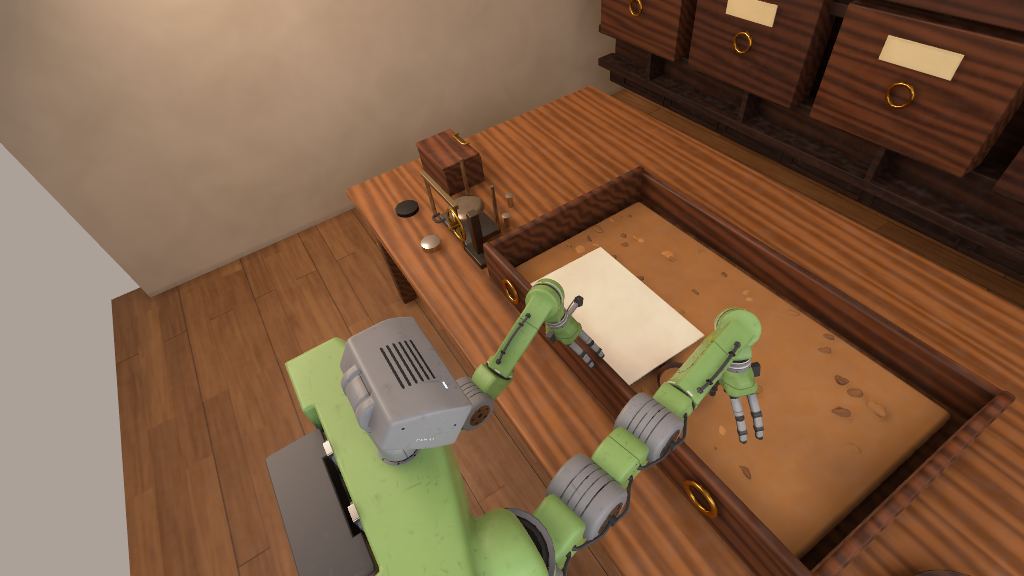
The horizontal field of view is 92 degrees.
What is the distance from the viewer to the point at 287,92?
2.817m

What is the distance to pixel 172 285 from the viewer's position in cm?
310.6

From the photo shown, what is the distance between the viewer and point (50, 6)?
2121 millimetres

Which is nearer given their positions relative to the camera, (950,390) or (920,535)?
(920,535)

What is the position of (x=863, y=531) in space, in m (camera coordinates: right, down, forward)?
(0.699, 0.484, 0.988)

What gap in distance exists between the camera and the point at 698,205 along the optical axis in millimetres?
1735

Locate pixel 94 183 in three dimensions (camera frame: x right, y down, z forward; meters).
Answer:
(-2.164, -0.542, 2.574)

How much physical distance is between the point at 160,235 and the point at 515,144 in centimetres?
215.8

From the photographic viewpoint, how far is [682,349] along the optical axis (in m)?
1.442

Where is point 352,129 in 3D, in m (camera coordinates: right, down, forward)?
(-1.010, -1.004, 3.146)

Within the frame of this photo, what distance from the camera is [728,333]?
0.986 m

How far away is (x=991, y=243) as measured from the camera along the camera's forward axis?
1.959 metres

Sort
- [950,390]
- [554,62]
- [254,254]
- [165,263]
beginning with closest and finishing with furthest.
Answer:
[950,390] → [165,263] → [254,254] → [554,62]

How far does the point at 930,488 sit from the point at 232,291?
10.847 ft

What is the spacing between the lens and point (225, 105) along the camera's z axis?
2689mm

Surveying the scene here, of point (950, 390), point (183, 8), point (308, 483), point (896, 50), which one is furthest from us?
point (183, 8)

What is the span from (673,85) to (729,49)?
0.602 meters

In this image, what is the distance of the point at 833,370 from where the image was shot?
1.354 m

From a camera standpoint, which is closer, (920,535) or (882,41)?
(920,535)

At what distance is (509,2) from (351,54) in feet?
3.585

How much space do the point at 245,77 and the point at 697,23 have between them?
2394 millimetres

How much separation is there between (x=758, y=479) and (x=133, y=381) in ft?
9.769

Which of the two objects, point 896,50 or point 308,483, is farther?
point 896,50
